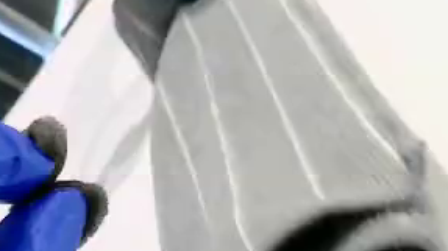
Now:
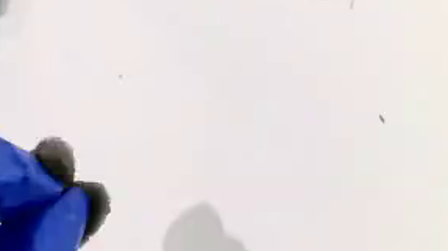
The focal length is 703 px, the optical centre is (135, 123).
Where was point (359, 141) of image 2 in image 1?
out of view
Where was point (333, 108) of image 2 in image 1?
out of view
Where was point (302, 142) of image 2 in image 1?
out of view
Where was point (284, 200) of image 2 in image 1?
out of view
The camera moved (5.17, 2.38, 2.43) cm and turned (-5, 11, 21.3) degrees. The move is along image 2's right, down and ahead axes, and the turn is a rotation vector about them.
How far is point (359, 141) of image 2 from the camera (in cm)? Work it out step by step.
In image 1: out of view, so can't triangulate
Estimated depth ≈ 11.1 cm
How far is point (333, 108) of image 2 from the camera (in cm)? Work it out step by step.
In image 1: out of view, so can't triangulate
Estimated depth ≈ 11.6 cm
